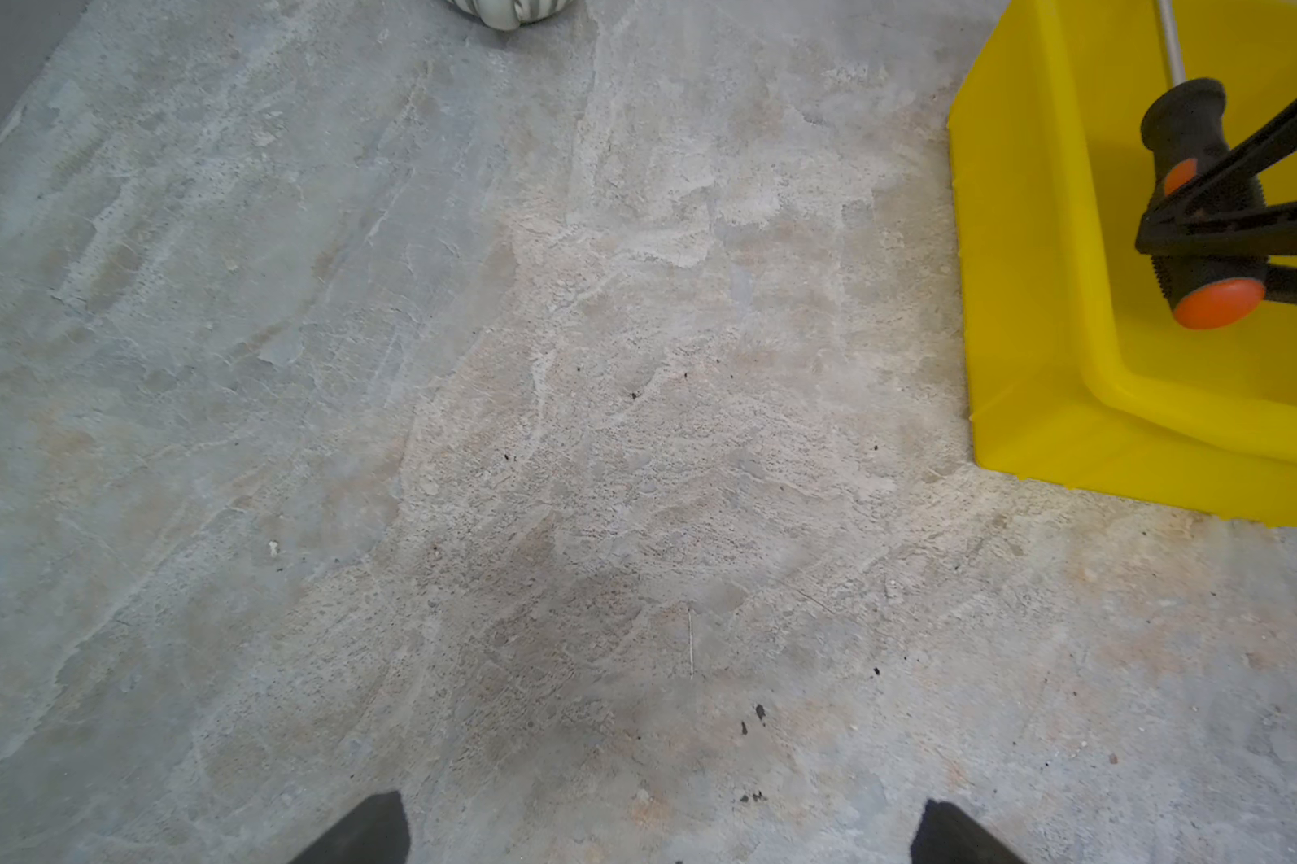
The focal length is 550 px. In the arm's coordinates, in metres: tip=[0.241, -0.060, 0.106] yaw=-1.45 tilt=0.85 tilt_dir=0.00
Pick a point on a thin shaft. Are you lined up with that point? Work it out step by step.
Thin shaft: at (1173, 51)
Where the gripper would land if it went straight down: (627, 769)
Gap right in the image ≈ 0.237 m
Gap up in the image ≈ 0.276 m
Image right, in the arm's axes = (cos(yaw), sin(yaw)) = (cos(-1.45), sin(-1.45)) = (0.121, -0.993)
Image up, in the arm's axes = (-sin(yaw), cos(yaw)) = (0.993, 0.121)
Move = gap right · image right + gap up · image up = 0.237 · (0.121, -0.993) + 0.276 · (0.993, 0.121) = (0.303, -0.202) m
Target = tip + move = (0.241, -0.060) + (0.303, -0.202) = (0.544, -0.262) m
Distance to move = √(0.303² + (-0.202)²) = 0.364 m
Lined up (within 0.02 m)? 0.364 ≥ 0.02, so no
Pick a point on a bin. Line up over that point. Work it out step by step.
Bin: at (1293, 417)
Where the gripper would land if it went straight down: (627, 769)
Gap right in the image ≈ 0.202 m
Gap up in the image ≈ 0.094 m
Image right, in the arm's axes = (cos(yaw), sin(yaw)) = (cos(-1.45), sin(-1.45)) = (0.121, -0.993)
Image up, in the arm's axes = (-sin(yaw), cos(yaw)) = (0.993, 0.121)
Move = gap right · image right + gap up · image up = 0.202 · (0.121, -0.993) + 0.094 · (0.993, 0.121) = (0.118, -0.189) m
Target = tip + move = (0.241, -0.060) + (0.118, -0.189) = (0.359, -0.249) m
Distance to move = √(0.118² + (-0.189)²) = 0.223 m
Lined up already (within 0.02 m)? 0.223 ≥ 0.02, so no
